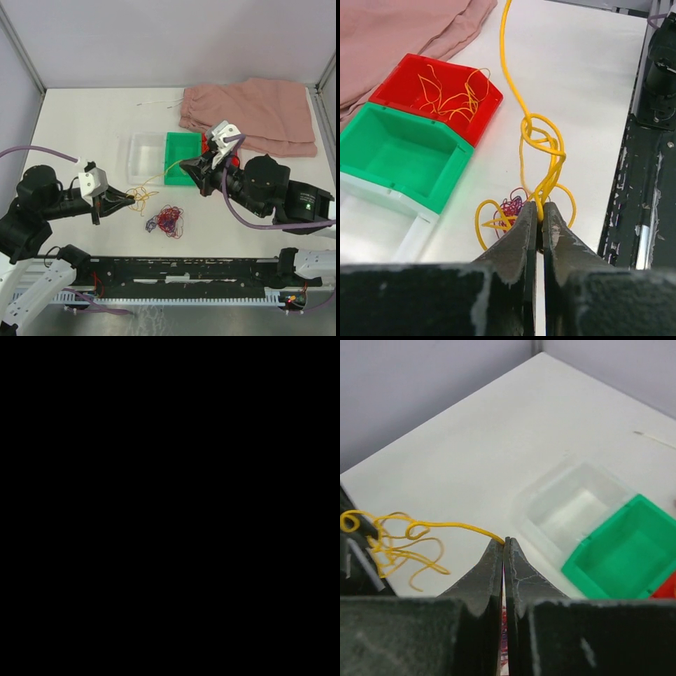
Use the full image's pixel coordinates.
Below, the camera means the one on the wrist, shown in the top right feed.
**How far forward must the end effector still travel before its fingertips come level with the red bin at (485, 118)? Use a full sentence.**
Looking down the gripper's axis, the fingertips are behind the red bin at (485, 118) by 315 millimetres.

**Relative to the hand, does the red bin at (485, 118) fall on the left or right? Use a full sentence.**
To reach the red bin at (485, 118), the hand has to go left.

